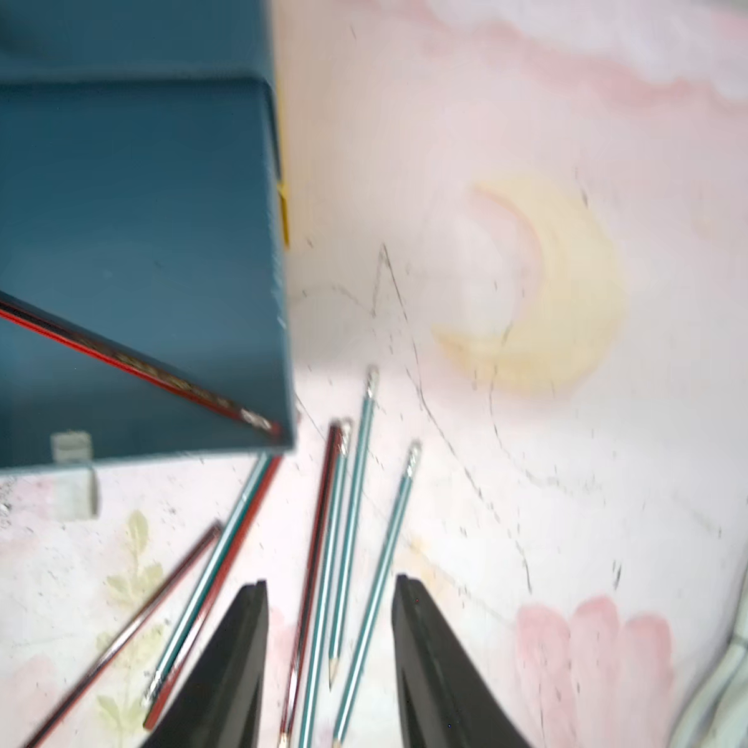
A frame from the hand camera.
Input: tcp to the teal pencil located at x=371, y=385 along the approach axis, how far
Use inches.
Output: 7.3 in
Input: Which way is the teal pencil located at x=371, y=385, left or right of the gripper jaws?
Output: right
